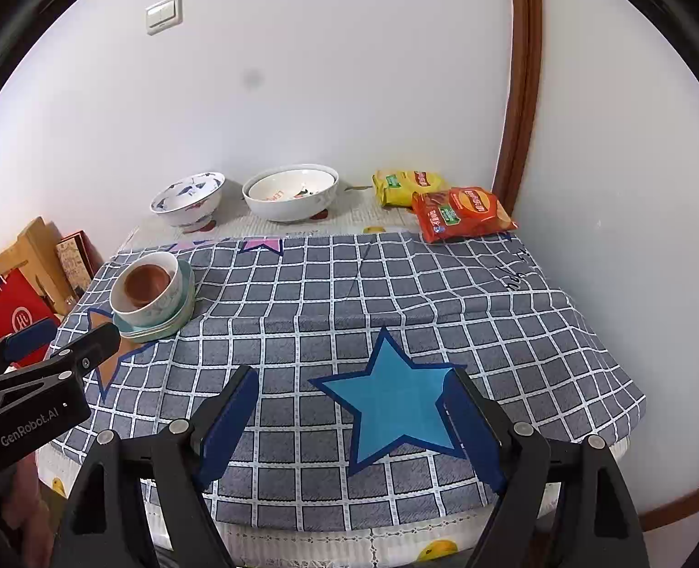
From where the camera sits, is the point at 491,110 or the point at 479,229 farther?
the point at 491,110

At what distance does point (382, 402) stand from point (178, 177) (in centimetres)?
68.4

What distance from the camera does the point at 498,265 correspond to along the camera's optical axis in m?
0.436

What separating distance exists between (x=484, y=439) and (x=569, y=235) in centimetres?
61.0

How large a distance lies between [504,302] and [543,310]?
7.8cm

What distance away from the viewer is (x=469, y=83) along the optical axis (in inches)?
19.55

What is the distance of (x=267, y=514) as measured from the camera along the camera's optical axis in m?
0.186

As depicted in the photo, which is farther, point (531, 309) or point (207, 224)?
point (207, 224)

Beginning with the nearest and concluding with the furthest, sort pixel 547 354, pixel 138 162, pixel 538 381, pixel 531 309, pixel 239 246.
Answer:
pixel 538 381 → pixel 547 354 → pixel 531 309 → pixel 239 246 → pixel 138 162

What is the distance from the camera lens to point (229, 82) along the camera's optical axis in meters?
0.459

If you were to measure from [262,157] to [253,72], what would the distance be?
0.211m

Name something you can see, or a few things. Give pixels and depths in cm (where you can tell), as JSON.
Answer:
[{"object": "yellow snack bag", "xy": [408, 185], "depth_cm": 55.7}, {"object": "blue star", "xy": [392, 407], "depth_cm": 27.2}, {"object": "white bowl", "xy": [169, 290], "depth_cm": 31.5}, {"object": "blue-patterned bowl", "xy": [187, 201]}, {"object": "red snack bag", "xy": [464, 213], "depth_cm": 46.6}]

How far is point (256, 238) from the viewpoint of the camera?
48.2 cm

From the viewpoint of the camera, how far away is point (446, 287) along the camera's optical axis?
0.401 m

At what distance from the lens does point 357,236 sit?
48.6cm

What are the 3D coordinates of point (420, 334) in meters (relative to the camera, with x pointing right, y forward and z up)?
(0.088, 0.339, -0.063)

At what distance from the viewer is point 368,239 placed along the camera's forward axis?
47.9cm

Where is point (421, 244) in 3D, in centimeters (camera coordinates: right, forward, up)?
(12.3, 46.8, 6.8)
